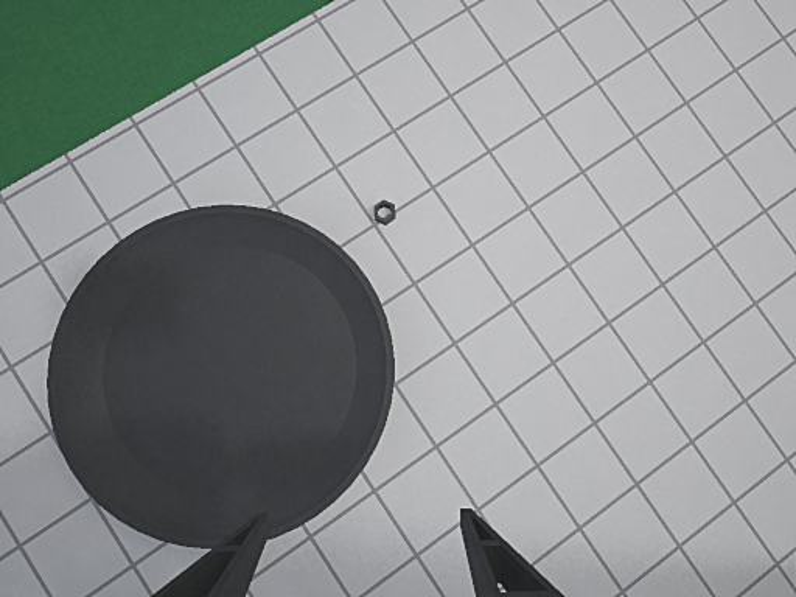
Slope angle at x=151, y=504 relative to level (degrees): 31 degrees
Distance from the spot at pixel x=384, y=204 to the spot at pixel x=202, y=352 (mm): 138 millimetres
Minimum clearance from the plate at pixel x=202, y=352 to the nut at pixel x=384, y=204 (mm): 29 millimetres
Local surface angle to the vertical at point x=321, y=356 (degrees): 90 degrees
